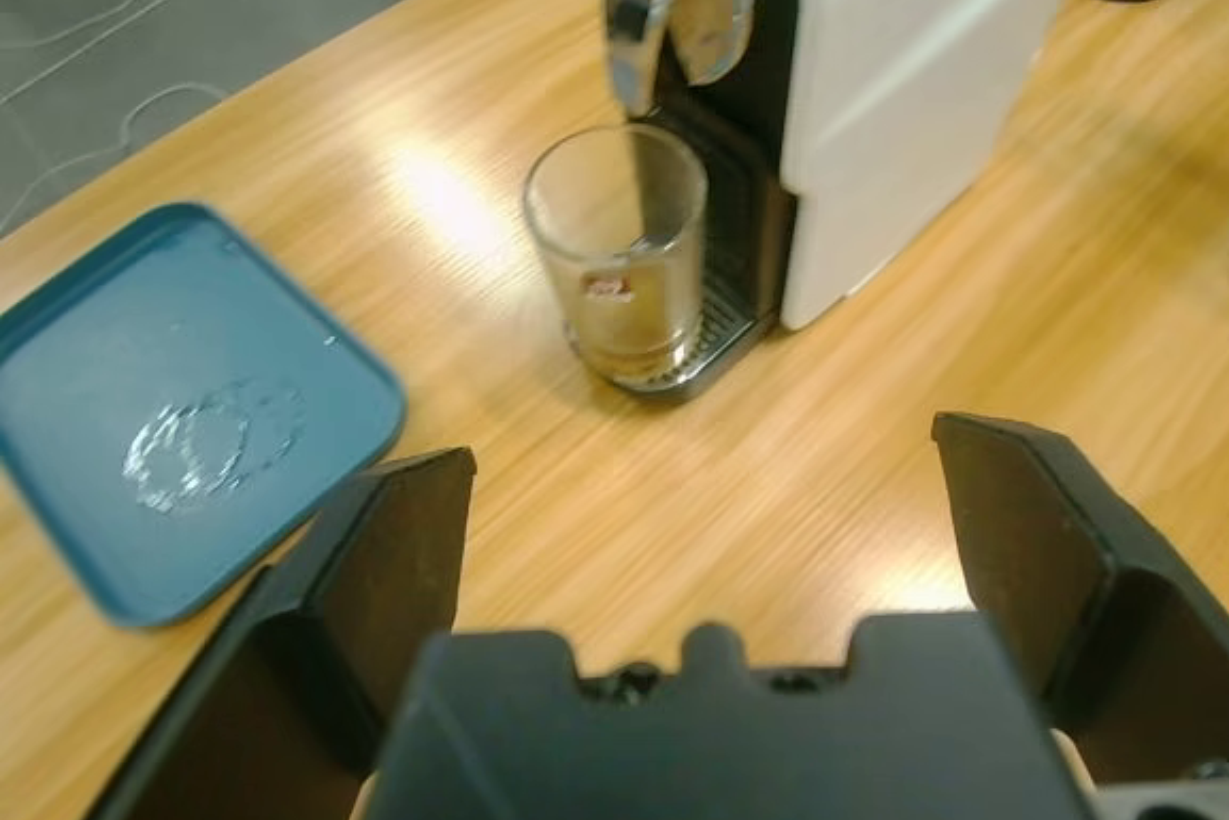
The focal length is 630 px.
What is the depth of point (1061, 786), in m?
0.045
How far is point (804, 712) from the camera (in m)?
0.051
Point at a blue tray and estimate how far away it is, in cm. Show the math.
Location: (186, 403)
Edge pixels: (39, 514), (301, 290)
Size in pixels = sqrt((301 - 39)**2 + (514 - 290)**2) = 345 px
Real size ~ 17.1 cm
Depth = focal length * real size / size in pixels = 630 * 17.1 / 345 = 31.2 cm
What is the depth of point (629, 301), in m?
0.258
